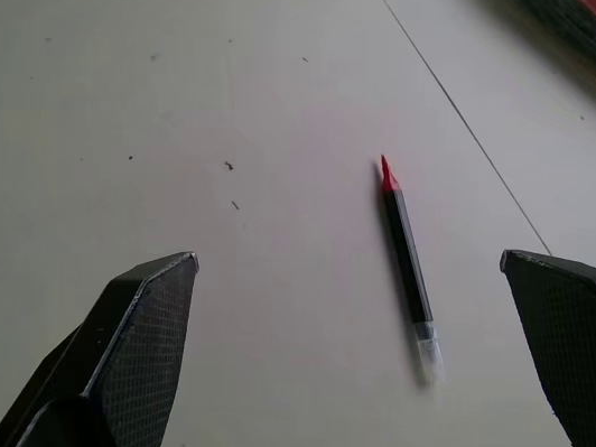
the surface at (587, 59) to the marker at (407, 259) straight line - 11.7 in
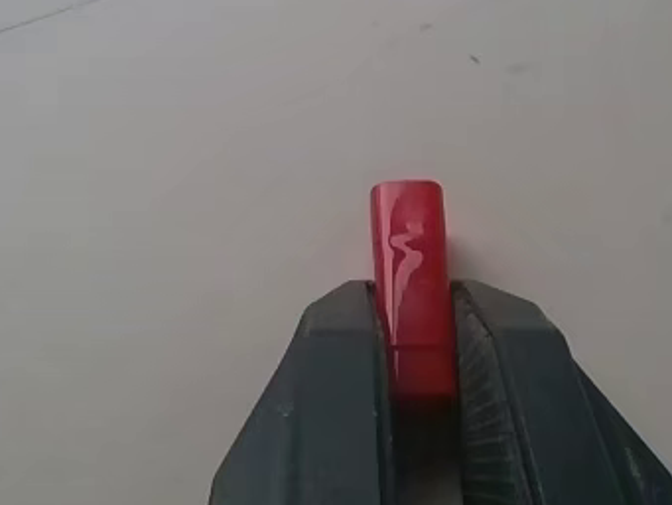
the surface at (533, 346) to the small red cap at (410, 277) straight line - 0.9 in
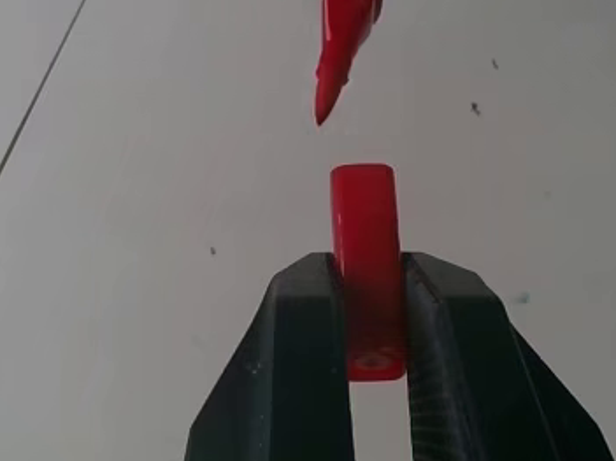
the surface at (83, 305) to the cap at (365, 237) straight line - 5.3 in
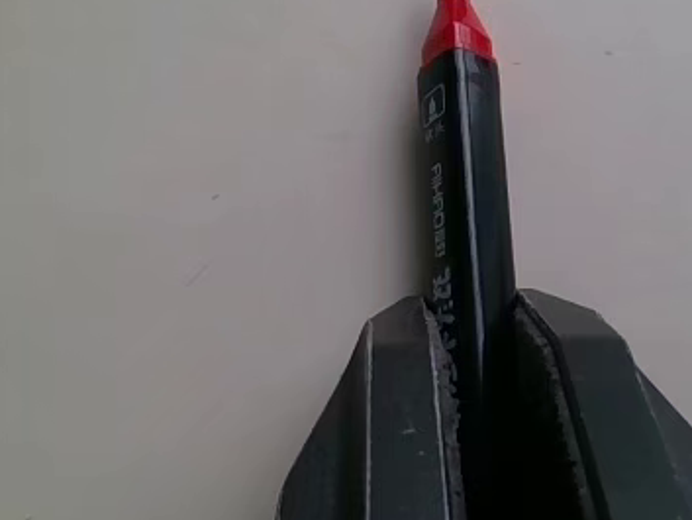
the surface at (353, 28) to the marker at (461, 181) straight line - 1.5 in
